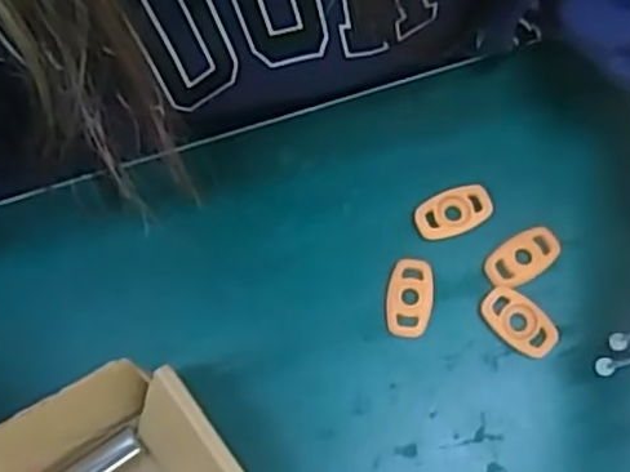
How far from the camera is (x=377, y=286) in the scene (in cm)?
34.1

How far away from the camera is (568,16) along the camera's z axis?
302 mm

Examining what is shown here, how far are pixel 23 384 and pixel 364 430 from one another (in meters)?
0.14

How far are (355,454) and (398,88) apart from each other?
159 millimetres

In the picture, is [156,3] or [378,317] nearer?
[156,3]

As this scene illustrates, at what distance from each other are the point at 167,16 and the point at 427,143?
122 millimetres

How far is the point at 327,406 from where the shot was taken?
1.079ft

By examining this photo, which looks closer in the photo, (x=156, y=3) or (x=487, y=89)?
(x=156, y=3)

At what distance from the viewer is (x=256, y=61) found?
0.35 meters

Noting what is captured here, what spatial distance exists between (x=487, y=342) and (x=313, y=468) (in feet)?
0.28

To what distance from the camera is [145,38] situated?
0.32m

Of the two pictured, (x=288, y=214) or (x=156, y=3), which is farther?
(x=288, y=214)

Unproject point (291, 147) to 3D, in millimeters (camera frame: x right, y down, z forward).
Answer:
(-10, -39, 355)

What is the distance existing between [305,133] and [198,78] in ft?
0.17

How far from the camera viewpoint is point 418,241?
0.34m

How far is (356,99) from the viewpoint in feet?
1.19

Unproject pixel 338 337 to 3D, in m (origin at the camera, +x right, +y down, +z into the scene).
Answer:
(0.010, 0.042, 0.336)

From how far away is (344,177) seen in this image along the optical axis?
0.35 meters

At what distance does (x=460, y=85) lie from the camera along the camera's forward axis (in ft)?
1.17

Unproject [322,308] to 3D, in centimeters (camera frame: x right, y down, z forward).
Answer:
(0.3, 3.1, 34.0)

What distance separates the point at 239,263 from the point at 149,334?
4.7cm
